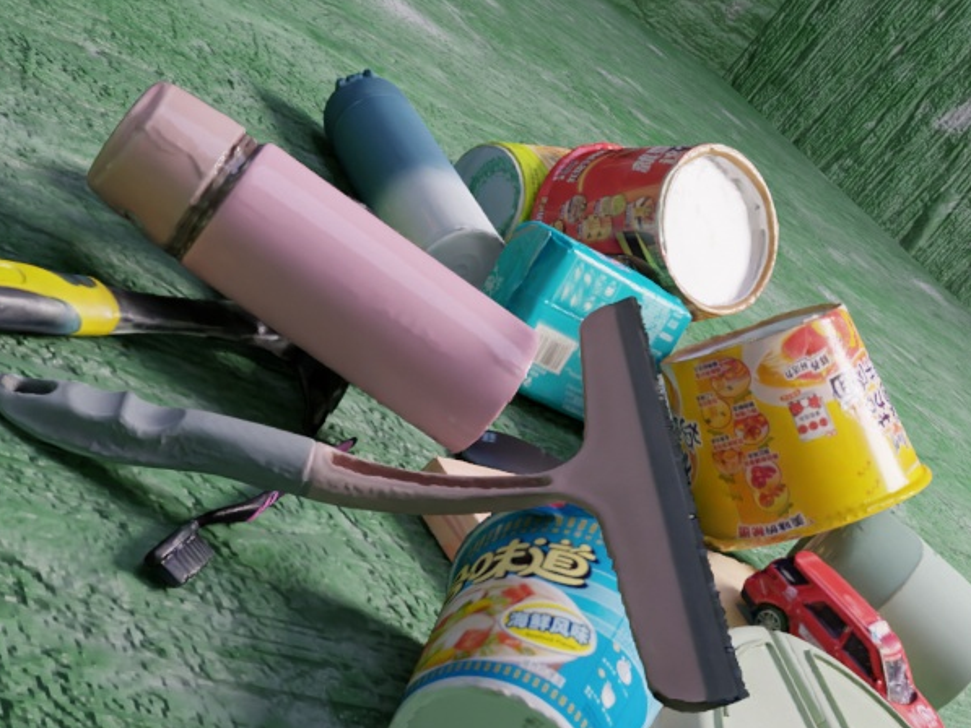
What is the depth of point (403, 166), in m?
0.926
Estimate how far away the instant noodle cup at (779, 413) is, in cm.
84.9
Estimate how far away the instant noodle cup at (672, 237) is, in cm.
97.6
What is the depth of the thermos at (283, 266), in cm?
64.8
